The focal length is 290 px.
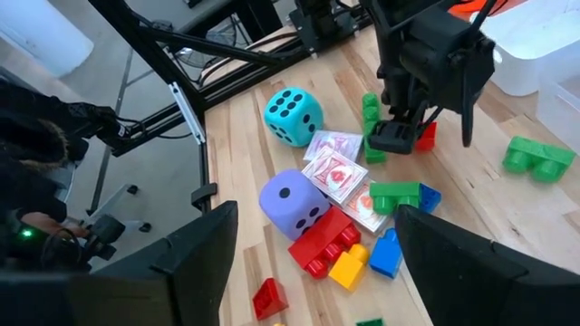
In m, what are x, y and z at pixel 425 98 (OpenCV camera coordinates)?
(0.164, -0.081, 0.357)

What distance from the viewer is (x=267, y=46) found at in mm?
792

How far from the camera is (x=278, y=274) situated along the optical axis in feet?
1.457

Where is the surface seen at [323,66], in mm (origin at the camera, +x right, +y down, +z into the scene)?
(73, -221, 665)

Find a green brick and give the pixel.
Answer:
[372, 115]

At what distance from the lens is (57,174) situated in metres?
1.393

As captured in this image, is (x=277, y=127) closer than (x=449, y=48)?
No

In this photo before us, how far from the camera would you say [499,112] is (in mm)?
444

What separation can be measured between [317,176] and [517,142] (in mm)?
273

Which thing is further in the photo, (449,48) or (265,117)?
(265,117)

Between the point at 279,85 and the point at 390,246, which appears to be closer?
the point at 390,246

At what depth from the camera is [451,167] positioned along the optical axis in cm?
42.9

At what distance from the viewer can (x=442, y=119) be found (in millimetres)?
477

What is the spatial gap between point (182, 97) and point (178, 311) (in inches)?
26.66

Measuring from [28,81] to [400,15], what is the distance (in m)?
4.590

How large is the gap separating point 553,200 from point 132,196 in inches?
83.60

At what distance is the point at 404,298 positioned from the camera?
36.4 centimetres

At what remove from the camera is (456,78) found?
0.269m
